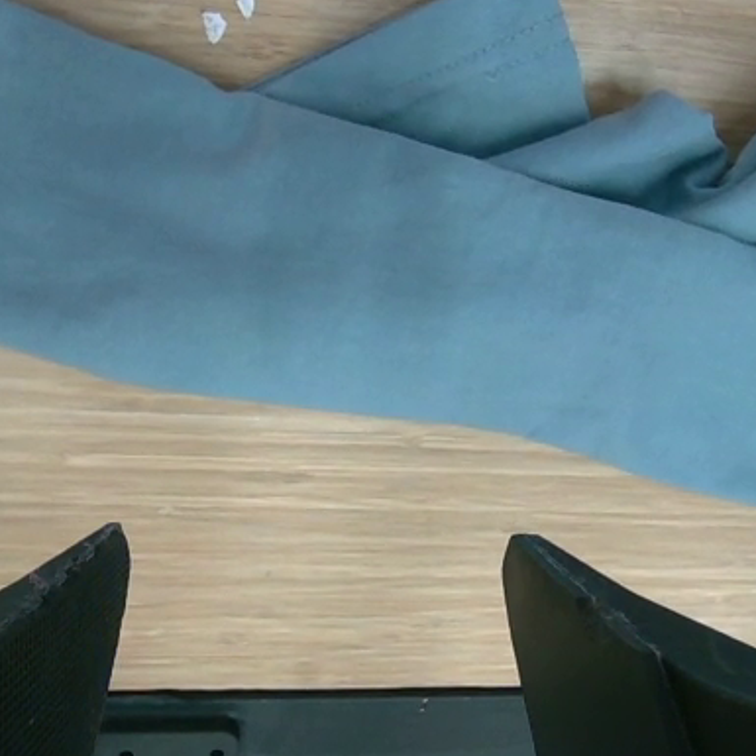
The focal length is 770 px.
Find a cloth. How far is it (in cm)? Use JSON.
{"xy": [401, 228], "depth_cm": 21.1}
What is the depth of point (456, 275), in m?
0.217
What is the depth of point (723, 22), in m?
0.220
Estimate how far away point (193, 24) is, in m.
0.208
